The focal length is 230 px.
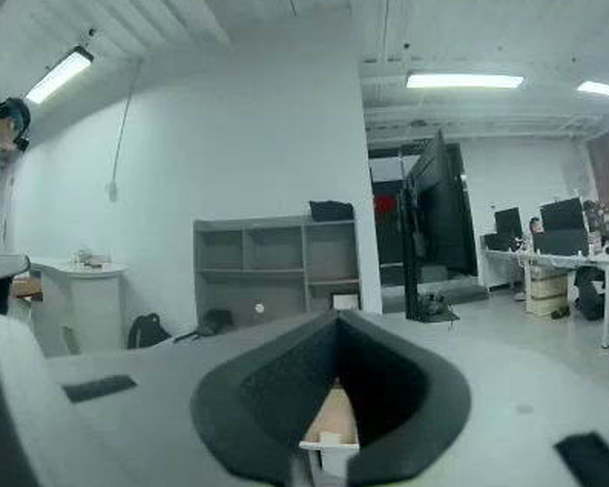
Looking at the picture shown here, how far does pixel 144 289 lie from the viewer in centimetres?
151.4

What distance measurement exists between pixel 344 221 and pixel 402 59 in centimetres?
193.2

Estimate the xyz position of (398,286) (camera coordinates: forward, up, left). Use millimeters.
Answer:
(3852, -794, -1600)

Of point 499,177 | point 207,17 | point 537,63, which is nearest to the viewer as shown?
point 207,17

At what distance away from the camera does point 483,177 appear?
121.74 inches

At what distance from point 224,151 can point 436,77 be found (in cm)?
177.1

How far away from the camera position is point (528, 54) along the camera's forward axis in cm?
116.9

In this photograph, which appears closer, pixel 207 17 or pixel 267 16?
pixel 207 17

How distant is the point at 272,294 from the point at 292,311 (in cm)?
14.2

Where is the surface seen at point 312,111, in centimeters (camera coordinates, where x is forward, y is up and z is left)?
(121.6, 77.5, -2.9)

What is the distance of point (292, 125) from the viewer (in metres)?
1.245

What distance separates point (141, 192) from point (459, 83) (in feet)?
8.995

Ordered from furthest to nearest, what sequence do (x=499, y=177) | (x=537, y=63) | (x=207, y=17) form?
(x=499, y=177)
(x=537, y=63)
(x=207, y=17)

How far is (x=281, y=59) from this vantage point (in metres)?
1.252

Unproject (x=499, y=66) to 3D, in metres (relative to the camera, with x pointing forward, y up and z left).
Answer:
(1.468, 1.834, -2.102)

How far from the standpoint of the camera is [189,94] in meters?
1.418

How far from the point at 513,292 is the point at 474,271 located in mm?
749

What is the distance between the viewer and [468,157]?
3140 mm

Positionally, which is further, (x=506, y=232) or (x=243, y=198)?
(x=506, y=232)

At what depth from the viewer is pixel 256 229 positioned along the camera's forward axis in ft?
3.979

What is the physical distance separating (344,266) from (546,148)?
16.172ft

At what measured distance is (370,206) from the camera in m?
1.168
